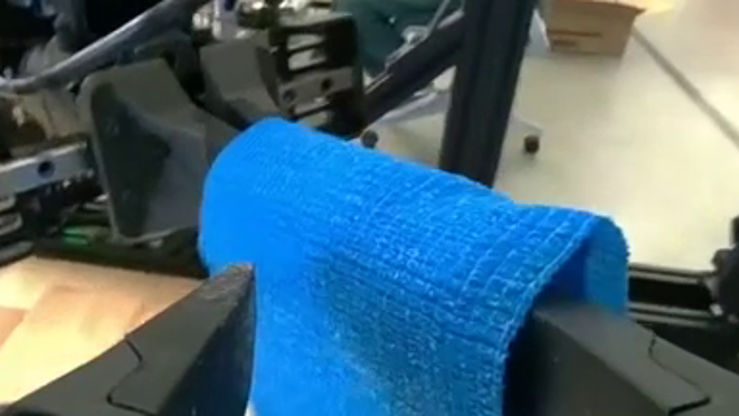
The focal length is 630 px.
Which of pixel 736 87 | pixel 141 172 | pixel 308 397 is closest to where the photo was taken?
pixel 308 397

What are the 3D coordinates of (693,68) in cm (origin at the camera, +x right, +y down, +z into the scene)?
(161.8, -70.6, 328.0)

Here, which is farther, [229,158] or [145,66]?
[145,66]

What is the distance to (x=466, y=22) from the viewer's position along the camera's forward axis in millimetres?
386

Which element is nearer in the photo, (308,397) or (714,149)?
(308,397)

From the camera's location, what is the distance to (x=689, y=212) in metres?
2.192

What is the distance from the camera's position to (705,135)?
2.701 metres

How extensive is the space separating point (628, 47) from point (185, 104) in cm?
378.4

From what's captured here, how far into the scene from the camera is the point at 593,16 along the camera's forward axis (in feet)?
10.983

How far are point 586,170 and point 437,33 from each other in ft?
6.961

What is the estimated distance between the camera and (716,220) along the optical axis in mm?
2161

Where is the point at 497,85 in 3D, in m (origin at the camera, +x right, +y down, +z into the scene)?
(0.079, -0.077, 0.401)

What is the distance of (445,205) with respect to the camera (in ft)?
0.354

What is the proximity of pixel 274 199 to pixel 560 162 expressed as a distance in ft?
7.864

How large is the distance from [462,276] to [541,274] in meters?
0.012

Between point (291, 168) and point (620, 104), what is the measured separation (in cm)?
304.2

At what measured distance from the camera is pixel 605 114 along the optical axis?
282.7 cm

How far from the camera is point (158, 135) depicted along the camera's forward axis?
0.613ft

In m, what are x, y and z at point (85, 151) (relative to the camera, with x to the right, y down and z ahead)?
(-0.094, -0.019, 0.196)

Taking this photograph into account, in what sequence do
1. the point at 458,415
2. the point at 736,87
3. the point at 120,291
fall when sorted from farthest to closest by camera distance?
the point at 736,87 > the point at 120,291 > the point at 458,415

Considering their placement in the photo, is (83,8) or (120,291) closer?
(83,8)

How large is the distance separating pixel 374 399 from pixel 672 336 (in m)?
0.445

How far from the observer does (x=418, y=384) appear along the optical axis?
104mm
